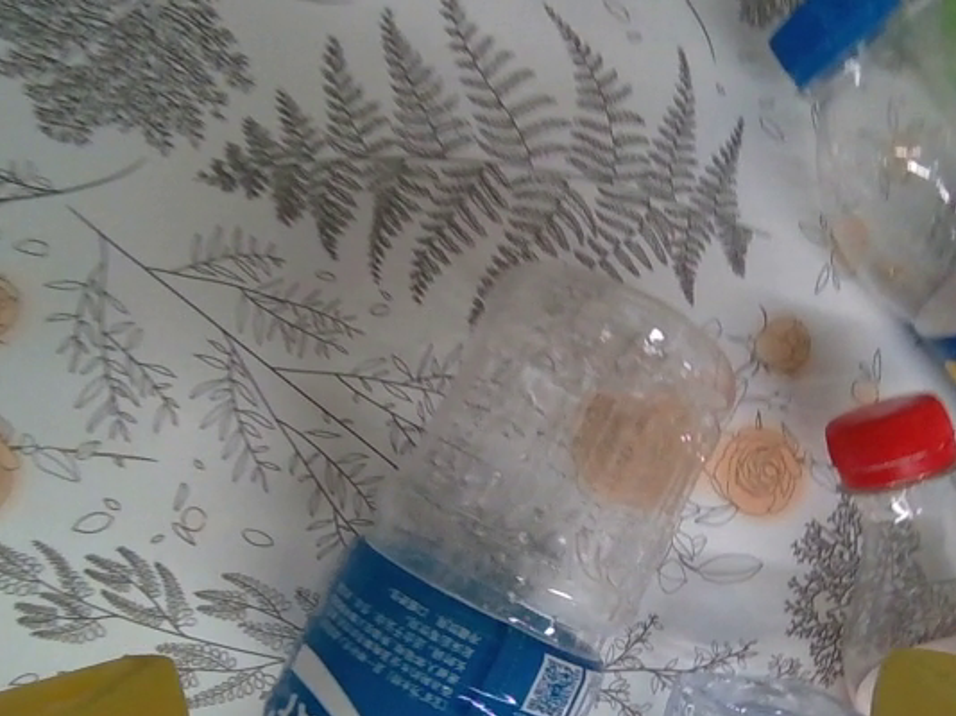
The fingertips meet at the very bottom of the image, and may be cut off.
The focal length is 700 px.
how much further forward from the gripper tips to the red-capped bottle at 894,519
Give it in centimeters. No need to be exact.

9 cm

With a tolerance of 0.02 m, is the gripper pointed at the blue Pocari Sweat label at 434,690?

No

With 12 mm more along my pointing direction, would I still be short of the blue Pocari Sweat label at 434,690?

Yes

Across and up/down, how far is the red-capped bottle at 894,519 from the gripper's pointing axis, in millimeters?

99 mm right; 30 mm down

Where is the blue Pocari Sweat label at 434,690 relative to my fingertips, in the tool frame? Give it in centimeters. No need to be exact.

2 cm left; 3 cm down; 2 cm forward

